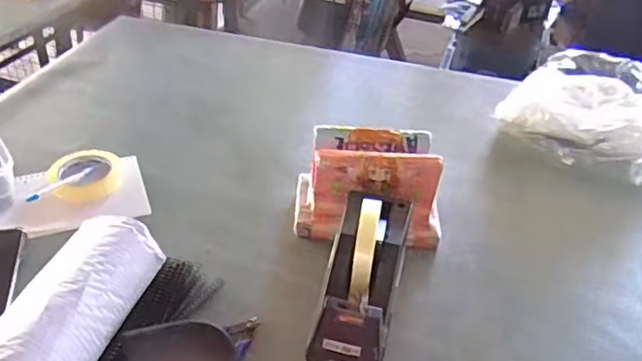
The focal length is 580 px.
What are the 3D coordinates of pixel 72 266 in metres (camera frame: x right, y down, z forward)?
(-0.258, 0.089, 0.573)

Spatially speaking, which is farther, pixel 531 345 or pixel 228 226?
pixel 228 226

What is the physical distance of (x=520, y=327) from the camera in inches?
26.70

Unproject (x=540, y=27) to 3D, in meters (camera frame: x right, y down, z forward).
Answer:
(0.869, -0.608, 2.571)

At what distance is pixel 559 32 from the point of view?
8.994 feet

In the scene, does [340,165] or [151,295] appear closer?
[151,295]

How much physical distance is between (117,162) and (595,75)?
85.2 cm

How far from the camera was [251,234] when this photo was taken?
2.583ft

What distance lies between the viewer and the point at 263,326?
658mm

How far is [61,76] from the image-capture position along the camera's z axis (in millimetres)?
1156

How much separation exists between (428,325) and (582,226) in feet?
1.024

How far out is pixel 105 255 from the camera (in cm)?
59.2

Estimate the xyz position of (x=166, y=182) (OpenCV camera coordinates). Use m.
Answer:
(-0.236, 0.003, 0.866)

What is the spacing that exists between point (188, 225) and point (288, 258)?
0.143 m

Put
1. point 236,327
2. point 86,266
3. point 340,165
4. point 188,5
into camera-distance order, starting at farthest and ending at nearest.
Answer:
point 188,5 → point 340,165 → point 236,327 → point 86,266

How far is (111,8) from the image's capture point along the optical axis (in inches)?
90.51

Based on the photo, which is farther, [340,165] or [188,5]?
[188,5]

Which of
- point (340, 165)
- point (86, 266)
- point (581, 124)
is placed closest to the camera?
point (86, 266)

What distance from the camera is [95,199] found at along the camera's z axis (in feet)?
2.665

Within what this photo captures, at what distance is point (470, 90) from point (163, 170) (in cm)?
61.3

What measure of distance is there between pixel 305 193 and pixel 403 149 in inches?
5.81

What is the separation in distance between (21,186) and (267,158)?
37.8 centimetres

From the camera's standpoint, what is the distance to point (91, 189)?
82.8 cm
